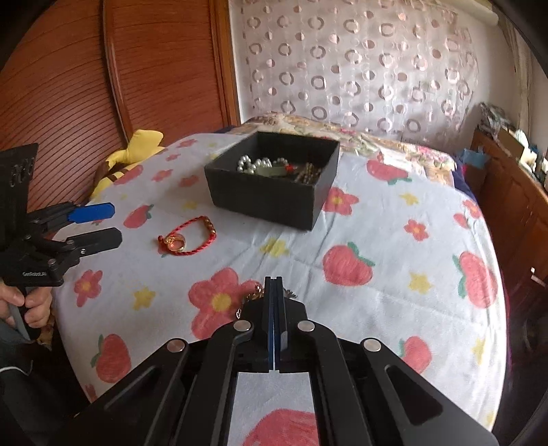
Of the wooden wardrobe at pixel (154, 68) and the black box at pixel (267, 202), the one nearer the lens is the black box.
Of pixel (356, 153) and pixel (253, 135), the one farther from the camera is pixel (356, 153).
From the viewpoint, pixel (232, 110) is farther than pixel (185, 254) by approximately 114.6cm.
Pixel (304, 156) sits 28.5cm from the camera.
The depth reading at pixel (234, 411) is 10.3cm.
